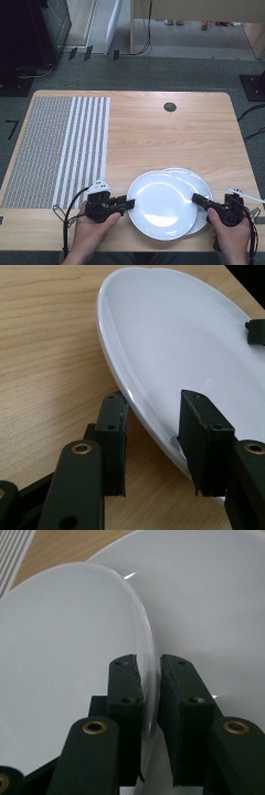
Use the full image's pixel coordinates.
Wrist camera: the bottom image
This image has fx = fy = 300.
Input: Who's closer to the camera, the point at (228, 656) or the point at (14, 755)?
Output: The point at (228, 656)
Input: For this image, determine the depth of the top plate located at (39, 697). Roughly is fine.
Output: ~7 in
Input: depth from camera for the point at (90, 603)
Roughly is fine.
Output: ~6 in
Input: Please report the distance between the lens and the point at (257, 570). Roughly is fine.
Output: ~5 in
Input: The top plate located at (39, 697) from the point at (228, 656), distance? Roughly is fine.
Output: ~4 in
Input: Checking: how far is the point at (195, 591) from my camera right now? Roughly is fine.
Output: ~5 in
